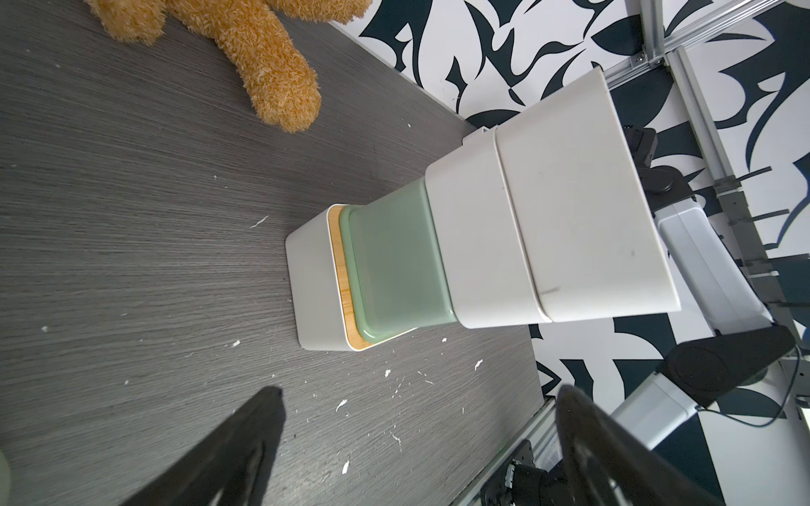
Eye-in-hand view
Prompt: To aim at the brown teddy bear, where should the TCP go, across and up or down?
A) left 16.4 cm / up 14.1 cm B) right 16.4 cm / up 14.1 cm C) right 16.4 cm / down 14.1 cm D) left 16.4 cm / down 14.1 cm
Response: A

Prompt: How far is it, along the gripper's heading, from the fingertips to the brown teddy bear?
A) 26.6 cm B) 5.2 cm C) 9.0 cm D) 15.5 cm
Response: A

